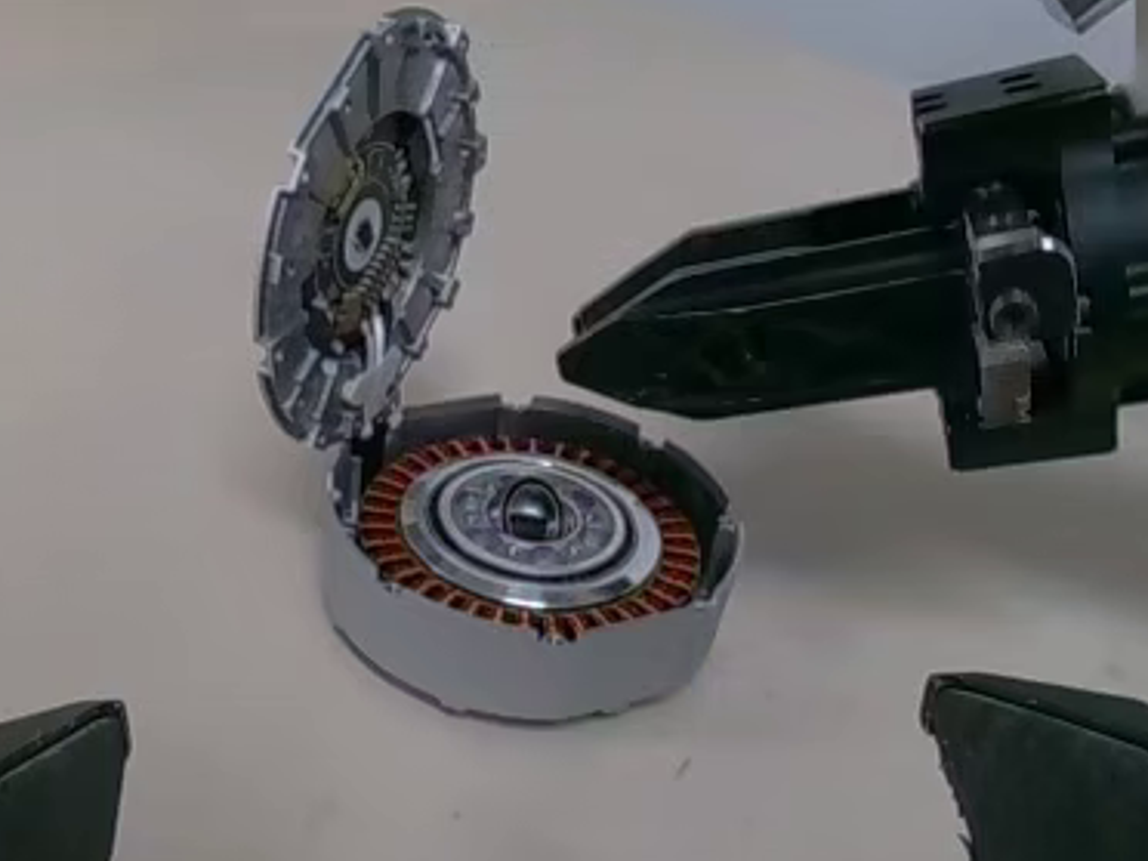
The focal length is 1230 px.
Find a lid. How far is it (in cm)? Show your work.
Pixel: (371, 211)
Opposite edges: (317, 442), (420, 10)
Size in pixels = √((420 − 317)² + (442 − 10)²) = 444 px
Actual size ≈ 8.3 cm
Distance from the camera = focal length × actual size / size in pixels = 1230 × 8.3 / 444 = 23.0 cm
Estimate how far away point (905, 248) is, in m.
0.208
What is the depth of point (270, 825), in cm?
20.5
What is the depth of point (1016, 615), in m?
0.278
